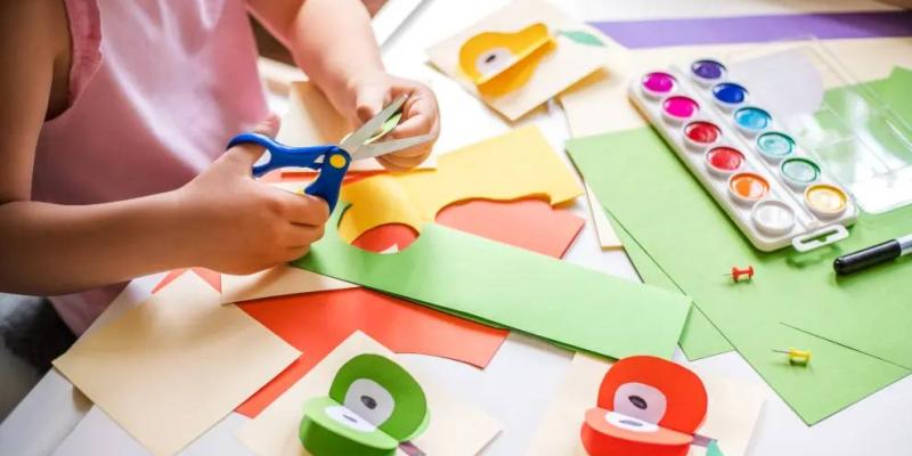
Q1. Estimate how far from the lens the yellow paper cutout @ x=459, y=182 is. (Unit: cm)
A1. 72.3 centimeters

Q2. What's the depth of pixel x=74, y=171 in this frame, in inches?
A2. 29.1 inches

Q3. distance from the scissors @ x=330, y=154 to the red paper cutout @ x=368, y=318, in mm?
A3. 90 millimeters

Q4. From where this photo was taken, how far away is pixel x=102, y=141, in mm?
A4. 734 millimeters

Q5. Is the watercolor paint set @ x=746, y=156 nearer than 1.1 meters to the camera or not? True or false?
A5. true

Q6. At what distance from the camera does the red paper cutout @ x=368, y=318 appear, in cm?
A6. 65.3 centimeters

